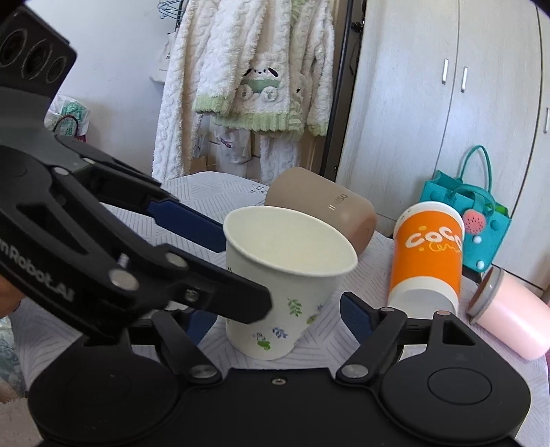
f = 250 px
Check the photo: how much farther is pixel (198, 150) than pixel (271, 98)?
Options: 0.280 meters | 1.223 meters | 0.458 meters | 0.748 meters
0.748 meters
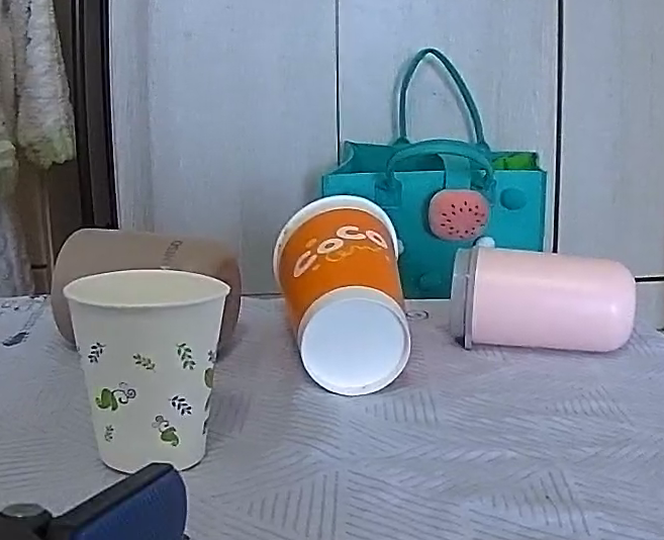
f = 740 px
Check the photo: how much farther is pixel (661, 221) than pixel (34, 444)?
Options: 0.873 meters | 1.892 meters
0.873 meters
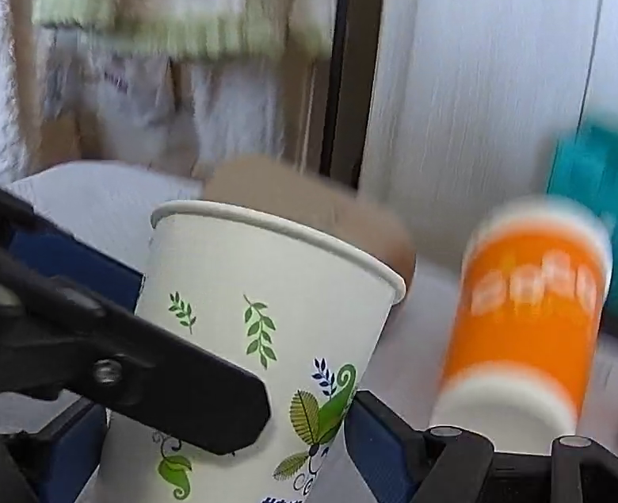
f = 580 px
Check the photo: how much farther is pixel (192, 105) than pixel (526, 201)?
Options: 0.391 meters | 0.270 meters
0.391 meters
